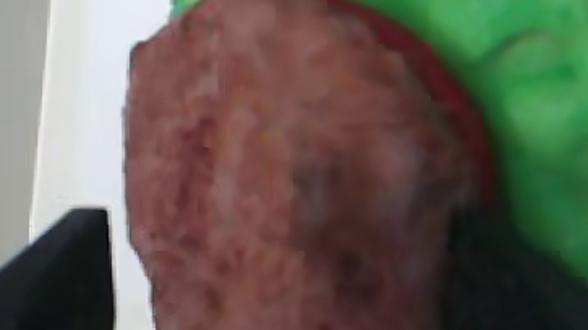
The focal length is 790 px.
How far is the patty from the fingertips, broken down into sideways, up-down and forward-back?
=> Right by 0.004 meters, up by 0.008 meters, forward by 0.011 meters.
